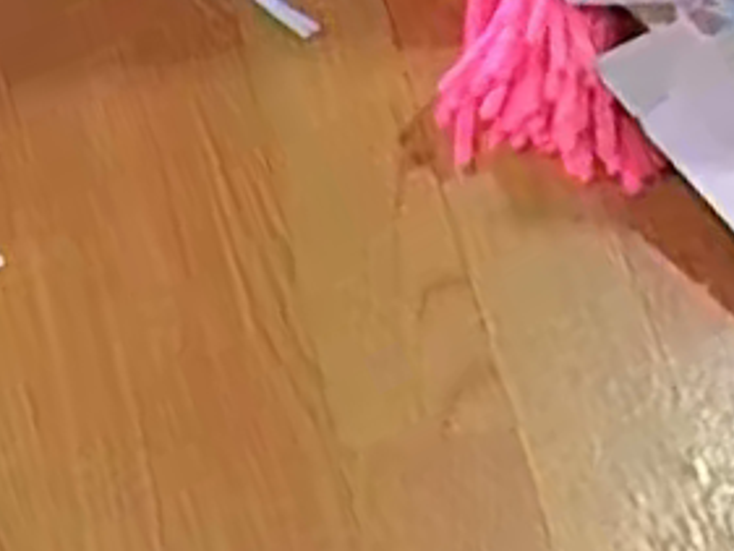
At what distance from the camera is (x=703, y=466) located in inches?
27.33

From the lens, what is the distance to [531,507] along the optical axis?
67.2 centimetres

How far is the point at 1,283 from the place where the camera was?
0.688 meters

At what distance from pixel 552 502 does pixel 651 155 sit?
0.189 m

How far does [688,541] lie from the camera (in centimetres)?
67.3

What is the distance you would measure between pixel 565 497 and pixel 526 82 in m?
0.205

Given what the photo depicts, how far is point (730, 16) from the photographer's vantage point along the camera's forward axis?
78.1 cm

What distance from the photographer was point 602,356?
2.345ft

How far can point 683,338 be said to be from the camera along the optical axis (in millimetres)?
727

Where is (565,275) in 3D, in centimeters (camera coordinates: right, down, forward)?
(9.4, 0.0, 73.5)

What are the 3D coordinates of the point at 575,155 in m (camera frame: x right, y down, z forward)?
(0.102, -0.059, 0.755)

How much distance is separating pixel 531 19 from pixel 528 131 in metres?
0.056

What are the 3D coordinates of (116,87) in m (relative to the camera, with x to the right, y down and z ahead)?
(-0.128, -0.096, 0.763)

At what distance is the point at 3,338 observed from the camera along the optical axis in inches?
26.16

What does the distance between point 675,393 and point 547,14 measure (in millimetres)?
194

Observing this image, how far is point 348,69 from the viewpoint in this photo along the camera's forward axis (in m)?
0.777

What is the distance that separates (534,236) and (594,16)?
0.381 feet
